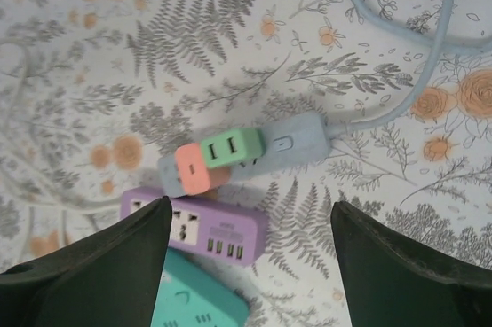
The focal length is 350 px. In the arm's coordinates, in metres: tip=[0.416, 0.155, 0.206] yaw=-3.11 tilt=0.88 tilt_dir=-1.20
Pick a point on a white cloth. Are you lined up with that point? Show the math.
White cloth: pixel (235, 67)
Spot straight below the gripper: (331, 173)
Gap right in the image ≈ -0.095 m
Gap up in the image ≈ 0.104 m
Image right, in the arm's axes = (cos(yaw), sin(yaw)) = (cos(-3.11), sin(-3.11)) = (-1.000, -0.032)
Image up, in the arm's axes = (-sin(yaw), cos(yaw)) = (0.032, -1.000)
Move = gap right × image right + gap up × image up = -0.095 × (-1.000, -0.032) + 0.104 × (0.032, -1.000) = (0.098, -0.101) m
Target = tip + move = (0.416, 0.155) + (0.098, -0.101) = (0.514, 0.054) m
Length of the move = √(0.098² + (-0.101)²) = 0.141 m
Lined up (within 0.02 m)? 0.141 ≥ 0.02, so no
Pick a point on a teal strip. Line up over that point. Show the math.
Teal strip: pixel (191, 310)
Spot straight below the gripper: (331, 173)
Gap right in the image ≈ -0.131 m
Gap up in the image ≈ -0.140 m
Image right, in the arm's axes = (cos(yaw), sin(yaw)) = (cos(-3.11), sin(-3.11)) = (-1.000, -0.032)
Image up, in the arm's axes = (-sin(yaw), cos(yaw)) = (0.032, -1.000)
Move = gap right × image right + gap up × image up = -0.131 × (-1.000, -0.032) + (-0.140) × (0.032, -1.000) = (0.127, 0.144) m
Target = tip + move = (0.416, 0.155) + (0.127, 0.144) = (0.543, 0.299) m
Length of the move = √(0.127² + 0.144²) = 0.192 m
Already lined up (within 0.02 m)? 0.192 ≥ 0.02, so no
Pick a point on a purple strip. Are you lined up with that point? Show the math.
Purple strip: pixel (200, 229)
Spot straight below the gripper: (331, 173)
Gap right in the image ≈ -0.122 m
Gap up in the image ≈ -0.057 m
Image right, in the arm's axes = (cos(yaw), sin(yaw)) = (cos(-3.11), sin(-3.11)) = (-1.000, -0.032)
Image up, in the arm's axes = (-sin(yaw), cos(yaw)) = (0.032, -1.000)
Move = gap right × image right + gap up × image up = -0.122 × (-1.000, -0.032) + (-0.057) × (0.032, -1.000) = (0.120, 0.061) m
Target = tip + move = (0.416, 0.155) + (0.120, 0.061) = (0.536, 0.216) m
Length of the move = √(0.120² + 0.061²) = 0.135 m
Lined up (within 0.02 m)? 0.135 ≥ 0.02, so no
